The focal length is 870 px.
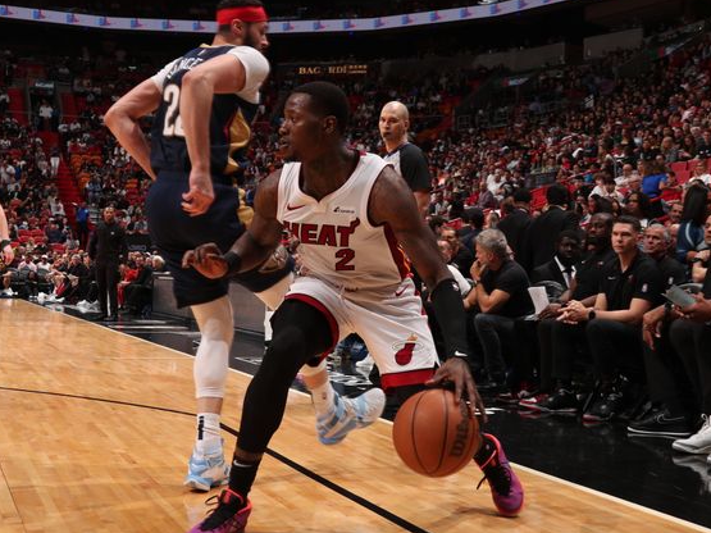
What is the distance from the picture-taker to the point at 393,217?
116 inches

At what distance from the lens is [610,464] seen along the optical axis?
168 inches

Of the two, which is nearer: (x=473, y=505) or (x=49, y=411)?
(x=473, y=505)

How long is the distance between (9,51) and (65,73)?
246 centimetres

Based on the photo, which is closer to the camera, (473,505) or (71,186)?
(473,505)

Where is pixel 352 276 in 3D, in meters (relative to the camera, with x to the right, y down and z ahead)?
(-0.01, 0.03, 3.20)

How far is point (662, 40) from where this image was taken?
24733 millimetres

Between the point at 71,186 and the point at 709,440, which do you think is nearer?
the point at 709,440

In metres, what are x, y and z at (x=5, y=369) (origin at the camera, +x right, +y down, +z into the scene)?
(-2.85, 0.84, 7.12)

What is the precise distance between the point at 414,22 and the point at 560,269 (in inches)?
990

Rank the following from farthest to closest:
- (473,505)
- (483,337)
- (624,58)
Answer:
1. (624,58)
2. (483,337)
3. (473,505)

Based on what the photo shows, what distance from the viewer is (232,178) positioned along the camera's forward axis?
370cm

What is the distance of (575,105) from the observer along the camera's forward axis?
25.0 meters

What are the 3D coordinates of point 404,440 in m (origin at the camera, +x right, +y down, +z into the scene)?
(0.15, 0.55, 2.77)

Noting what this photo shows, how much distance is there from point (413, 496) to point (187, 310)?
9760mm

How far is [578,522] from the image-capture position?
3220 millimetres

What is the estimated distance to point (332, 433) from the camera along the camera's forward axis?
3808 millimetres

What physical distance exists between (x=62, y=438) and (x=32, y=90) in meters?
30.8

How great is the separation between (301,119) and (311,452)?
197cm

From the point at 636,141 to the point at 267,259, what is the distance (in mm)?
15586

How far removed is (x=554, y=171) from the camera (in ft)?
60.2

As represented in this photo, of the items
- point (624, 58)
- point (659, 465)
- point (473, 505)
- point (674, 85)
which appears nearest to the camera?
point (473, 505)

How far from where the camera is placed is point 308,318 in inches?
120
